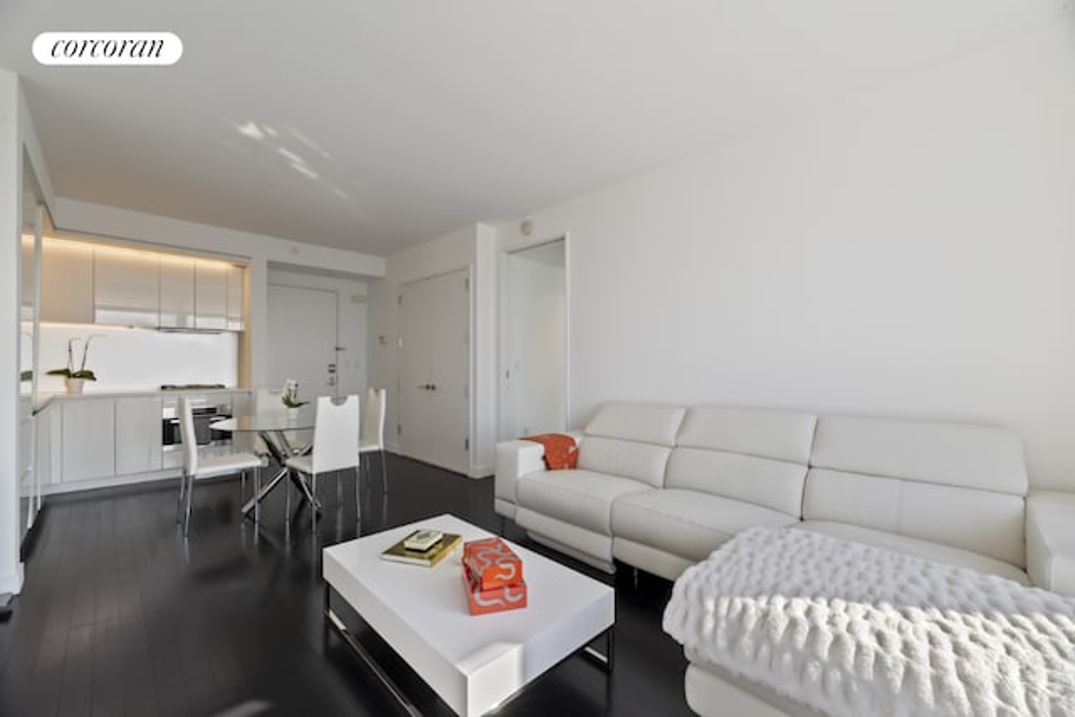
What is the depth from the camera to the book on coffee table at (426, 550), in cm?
186.4
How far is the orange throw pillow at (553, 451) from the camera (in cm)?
313.7
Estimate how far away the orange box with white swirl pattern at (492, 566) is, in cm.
156.1
